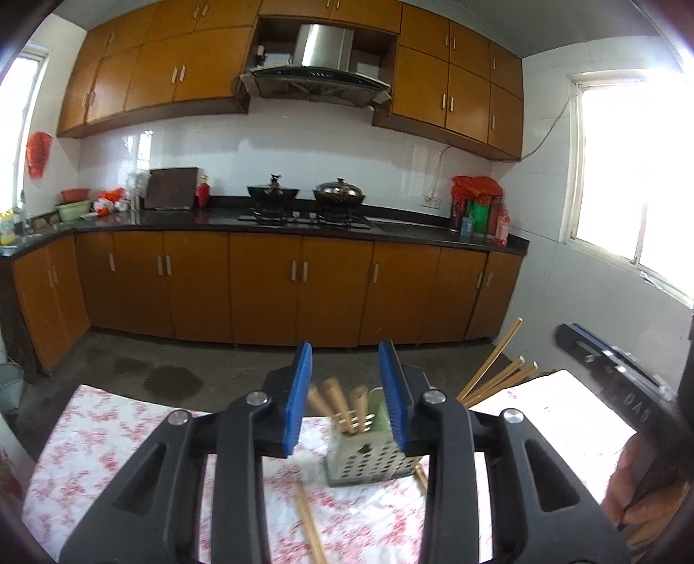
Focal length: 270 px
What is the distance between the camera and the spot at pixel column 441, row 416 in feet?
0.2
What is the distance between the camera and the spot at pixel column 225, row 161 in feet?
5.2
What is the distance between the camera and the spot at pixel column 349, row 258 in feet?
4.6
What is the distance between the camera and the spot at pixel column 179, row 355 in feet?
4.4
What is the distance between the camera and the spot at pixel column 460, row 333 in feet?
5.8
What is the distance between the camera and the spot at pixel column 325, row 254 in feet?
4.5
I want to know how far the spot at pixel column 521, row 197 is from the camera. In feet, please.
5.4
